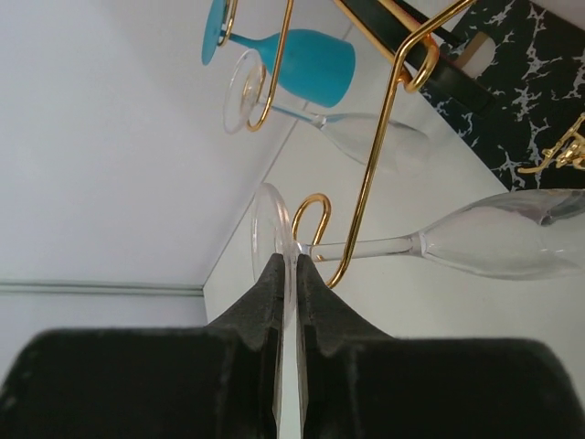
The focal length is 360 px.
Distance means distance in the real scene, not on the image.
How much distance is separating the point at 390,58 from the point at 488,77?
30.5cm

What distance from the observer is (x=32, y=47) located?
1.840ft

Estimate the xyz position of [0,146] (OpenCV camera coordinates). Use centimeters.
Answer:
(-55.0, -13.5, 65.9)

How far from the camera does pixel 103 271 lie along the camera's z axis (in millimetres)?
989

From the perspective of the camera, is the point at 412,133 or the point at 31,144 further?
the point at 31,144

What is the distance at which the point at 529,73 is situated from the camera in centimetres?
36.1

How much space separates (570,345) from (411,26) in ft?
1.064

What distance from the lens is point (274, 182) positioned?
32.62 inches

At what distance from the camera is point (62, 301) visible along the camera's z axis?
971 millimetres

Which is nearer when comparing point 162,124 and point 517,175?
point 517,175

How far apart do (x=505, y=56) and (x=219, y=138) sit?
1.857 ft

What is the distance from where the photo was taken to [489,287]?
38.5cm

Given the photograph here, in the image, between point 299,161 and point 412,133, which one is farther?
point 299,161

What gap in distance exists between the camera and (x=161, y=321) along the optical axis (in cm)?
106.7

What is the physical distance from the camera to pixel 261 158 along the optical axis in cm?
86.6

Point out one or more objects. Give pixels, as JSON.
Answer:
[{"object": "wine glass rack", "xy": [369, 174]}]

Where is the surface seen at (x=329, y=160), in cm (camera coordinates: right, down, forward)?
(6.3, -10.9, 66.3)

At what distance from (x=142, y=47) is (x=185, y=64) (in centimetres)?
7.5
